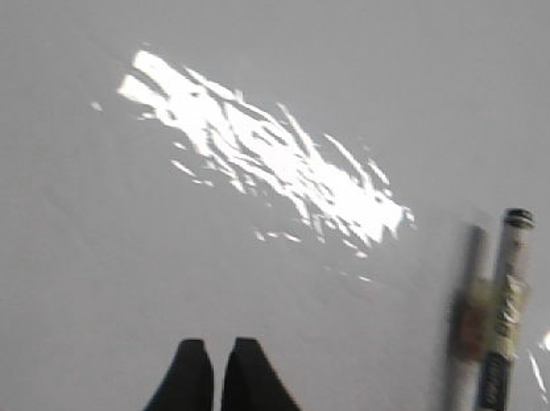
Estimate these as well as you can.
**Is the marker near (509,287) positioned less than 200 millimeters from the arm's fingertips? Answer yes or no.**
No

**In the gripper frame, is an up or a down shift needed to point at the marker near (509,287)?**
Down

